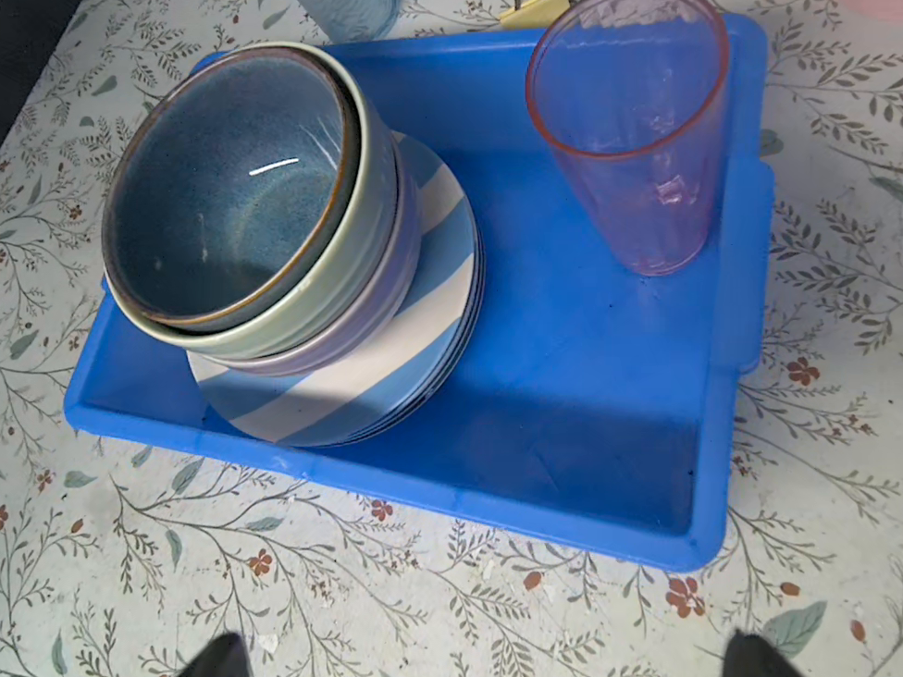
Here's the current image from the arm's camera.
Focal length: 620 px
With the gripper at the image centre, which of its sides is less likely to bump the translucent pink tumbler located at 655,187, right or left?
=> left
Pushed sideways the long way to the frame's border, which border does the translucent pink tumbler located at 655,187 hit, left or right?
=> left
